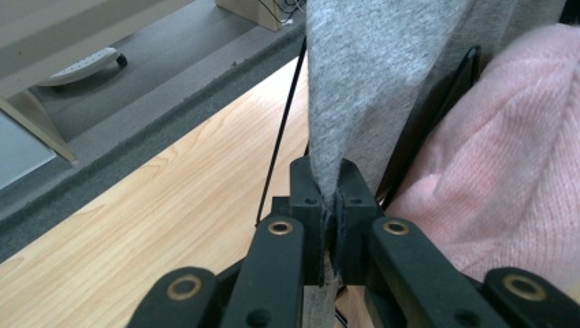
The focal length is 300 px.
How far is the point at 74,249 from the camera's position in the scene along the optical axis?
292 millimetres

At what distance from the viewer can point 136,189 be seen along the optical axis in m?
0.33

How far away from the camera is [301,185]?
9.0cm

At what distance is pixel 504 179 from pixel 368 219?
0.06m

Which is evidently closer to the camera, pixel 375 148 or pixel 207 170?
pixel 375 148

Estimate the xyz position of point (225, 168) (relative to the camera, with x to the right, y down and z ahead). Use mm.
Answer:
(-71, 6, 328)

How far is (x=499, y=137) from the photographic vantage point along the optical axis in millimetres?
107

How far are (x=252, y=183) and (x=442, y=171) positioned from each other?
0.21 metres

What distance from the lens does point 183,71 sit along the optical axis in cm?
148.1

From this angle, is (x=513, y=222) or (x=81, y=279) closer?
(x=513, y=222)

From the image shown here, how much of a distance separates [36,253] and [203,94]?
1.14 meters

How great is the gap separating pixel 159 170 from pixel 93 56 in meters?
1.50

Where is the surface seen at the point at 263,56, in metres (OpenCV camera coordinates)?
(-0.129, -0.532, 1.473)

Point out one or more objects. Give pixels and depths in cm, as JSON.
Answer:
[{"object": "pink cloth", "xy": [505, 178], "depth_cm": 10.2}]

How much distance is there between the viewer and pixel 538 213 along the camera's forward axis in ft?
0.27

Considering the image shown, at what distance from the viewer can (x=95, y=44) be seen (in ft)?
3.49

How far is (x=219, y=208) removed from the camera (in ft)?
0.98

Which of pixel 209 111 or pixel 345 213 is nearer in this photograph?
pixel 345 213
